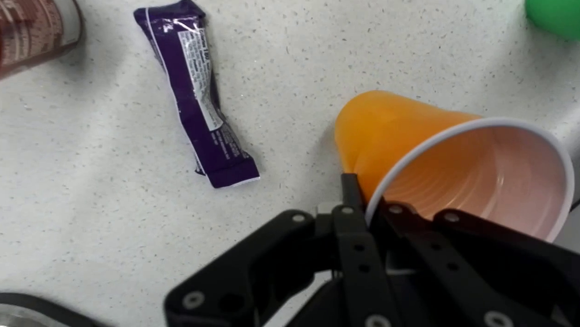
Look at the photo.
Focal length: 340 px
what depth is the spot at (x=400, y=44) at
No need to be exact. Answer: approx. 27 cm
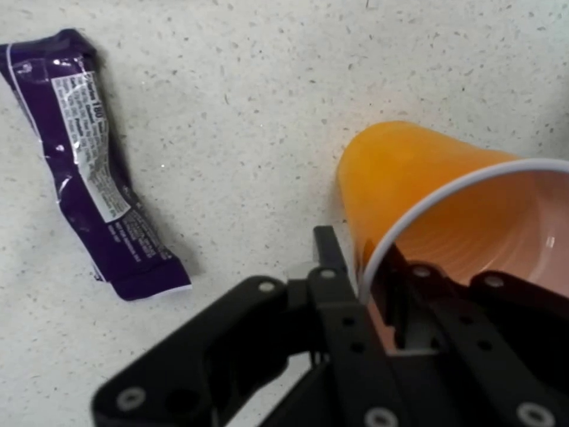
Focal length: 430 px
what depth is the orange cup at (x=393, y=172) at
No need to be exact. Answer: approx. 16 cm
